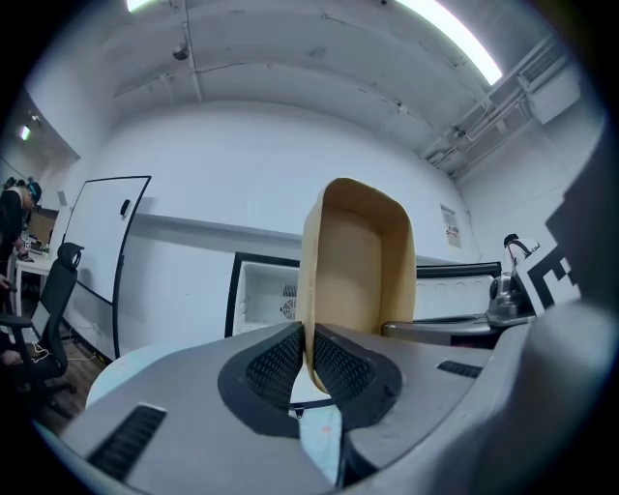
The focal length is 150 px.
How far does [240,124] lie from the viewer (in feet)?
3.608

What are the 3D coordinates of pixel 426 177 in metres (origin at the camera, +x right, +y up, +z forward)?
(1.573, 0.955, 1.562)

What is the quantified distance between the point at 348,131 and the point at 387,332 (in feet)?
6.399

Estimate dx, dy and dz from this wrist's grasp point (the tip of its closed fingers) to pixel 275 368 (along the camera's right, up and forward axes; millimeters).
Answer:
(-27, -14, -44)

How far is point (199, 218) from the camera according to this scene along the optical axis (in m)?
0.826

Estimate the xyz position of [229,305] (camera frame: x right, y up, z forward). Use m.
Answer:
(-0.210, -0.151, 0.340)

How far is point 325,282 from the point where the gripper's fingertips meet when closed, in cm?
3.2

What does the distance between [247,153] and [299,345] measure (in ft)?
4.471

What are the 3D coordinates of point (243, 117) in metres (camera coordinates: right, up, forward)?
(-0.691, 1.349, 1.132)

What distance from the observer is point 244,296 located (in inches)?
16.09

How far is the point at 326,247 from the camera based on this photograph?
14.0 cm

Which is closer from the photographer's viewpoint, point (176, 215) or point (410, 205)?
point (176, 215)

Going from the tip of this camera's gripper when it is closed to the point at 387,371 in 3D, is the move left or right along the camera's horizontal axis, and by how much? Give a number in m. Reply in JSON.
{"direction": "right", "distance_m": 0.022}

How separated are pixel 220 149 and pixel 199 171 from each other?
273 mm

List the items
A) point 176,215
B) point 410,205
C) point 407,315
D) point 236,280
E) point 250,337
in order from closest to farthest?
point 250,337
point 407,315
point 236,280
point 176,215
point 410,205

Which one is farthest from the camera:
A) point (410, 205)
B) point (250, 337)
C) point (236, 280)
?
point (410, 205)

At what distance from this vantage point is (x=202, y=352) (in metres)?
0.051

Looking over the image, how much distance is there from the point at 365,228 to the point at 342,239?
31mm

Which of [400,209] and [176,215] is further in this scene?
[176,215]

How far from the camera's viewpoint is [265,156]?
1.057 metres

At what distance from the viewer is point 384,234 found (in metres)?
0.156

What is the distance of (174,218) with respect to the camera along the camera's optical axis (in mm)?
795

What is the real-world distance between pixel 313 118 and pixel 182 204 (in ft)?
5.177

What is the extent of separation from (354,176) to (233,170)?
101.1 cm

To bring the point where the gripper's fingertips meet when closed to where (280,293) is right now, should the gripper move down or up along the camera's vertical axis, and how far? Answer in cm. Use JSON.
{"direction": "down", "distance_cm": 13.6}

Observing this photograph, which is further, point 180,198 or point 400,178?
point 400,178

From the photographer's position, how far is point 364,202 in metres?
0.141
